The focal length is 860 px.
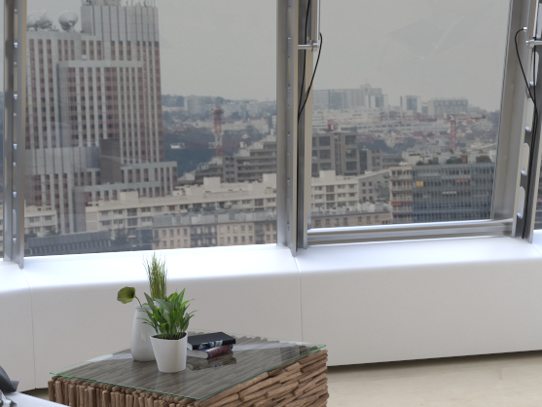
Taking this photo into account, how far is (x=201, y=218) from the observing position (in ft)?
18.1

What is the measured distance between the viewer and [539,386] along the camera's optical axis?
15.7 feet

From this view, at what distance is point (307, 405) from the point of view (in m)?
4.05

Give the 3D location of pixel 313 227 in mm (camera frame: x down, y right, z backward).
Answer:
(155, 281, -5632)

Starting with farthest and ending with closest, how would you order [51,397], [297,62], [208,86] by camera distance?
[208,86] → [297,62] → [51,397]

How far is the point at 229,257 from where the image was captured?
5.32 m

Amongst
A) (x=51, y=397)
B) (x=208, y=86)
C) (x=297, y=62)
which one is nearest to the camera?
(x=51, y=397)

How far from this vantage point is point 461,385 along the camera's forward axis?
4.88 meters

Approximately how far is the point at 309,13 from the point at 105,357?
7.18 ft

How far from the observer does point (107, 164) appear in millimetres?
5312

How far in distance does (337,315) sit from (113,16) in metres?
2.20

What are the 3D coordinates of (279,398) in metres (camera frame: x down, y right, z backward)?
(0.87, 0.04, -3.88)

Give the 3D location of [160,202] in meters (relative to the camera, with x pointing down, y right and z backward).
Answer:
(-0.01, -0.69, -5.44)

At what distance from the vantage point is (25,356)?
16.3 feet

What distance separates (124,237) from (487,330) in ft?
7.69

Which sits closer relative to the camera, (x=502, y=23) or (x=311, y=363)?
(x=311, y=363)

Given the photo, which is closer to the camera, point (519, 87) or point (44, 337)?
point (44, 337)

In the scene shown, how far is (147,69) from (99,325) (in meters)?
1.52

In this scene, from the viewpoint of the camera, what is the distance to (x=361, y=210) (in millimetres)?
5633

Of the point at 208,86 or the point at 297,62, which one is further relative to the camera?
the point at 208,86

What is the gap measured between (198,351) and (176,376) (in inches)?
12.3

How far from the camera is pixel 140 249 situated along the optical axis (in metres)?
5.54

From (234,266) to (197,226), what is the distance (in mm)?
467
